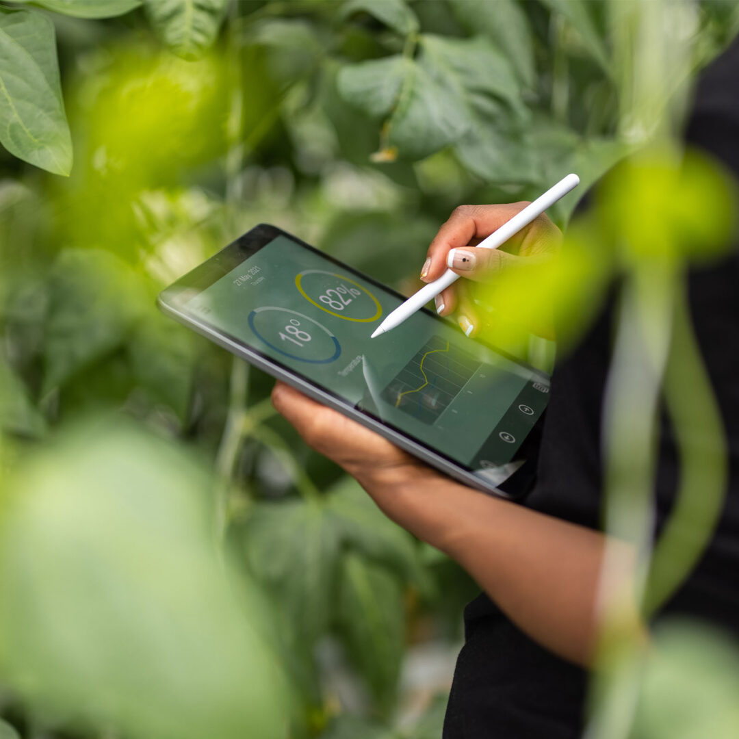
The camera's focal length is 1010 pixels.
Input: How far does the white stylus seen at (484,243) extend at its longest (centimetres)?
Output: Approximately 15.4 centimetres
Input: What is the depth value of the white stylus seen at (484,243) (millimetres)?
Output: Approximately 574 millimetres
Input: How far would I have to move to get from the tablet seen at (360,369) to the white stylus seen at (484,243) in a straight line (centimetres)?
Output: Approximately 12.8 centimetres
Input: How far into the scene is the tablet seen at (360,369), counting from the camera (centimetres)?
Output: Approximately 65.3 centimetres
